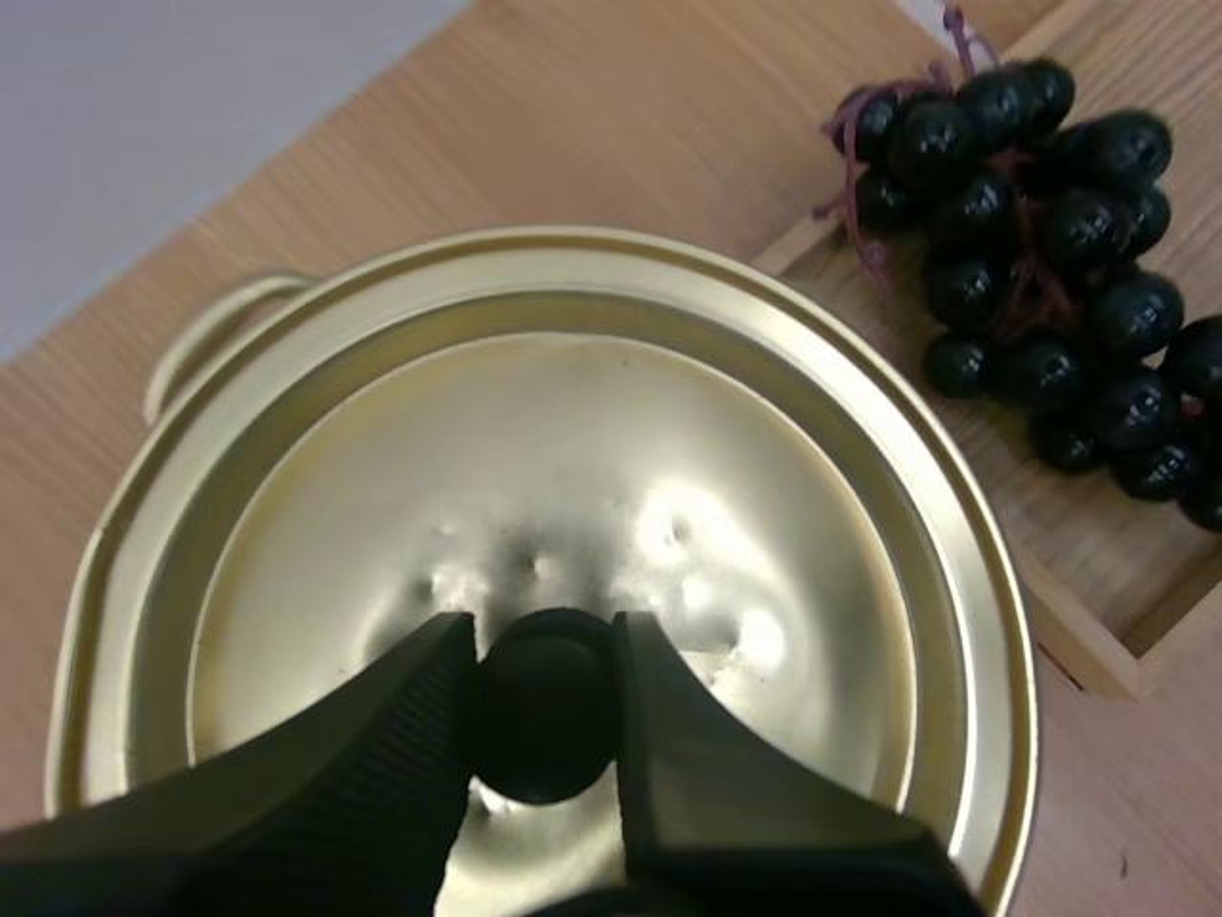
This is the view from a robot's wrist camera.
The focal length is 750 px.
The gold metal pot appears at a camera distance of 147 millimeters.
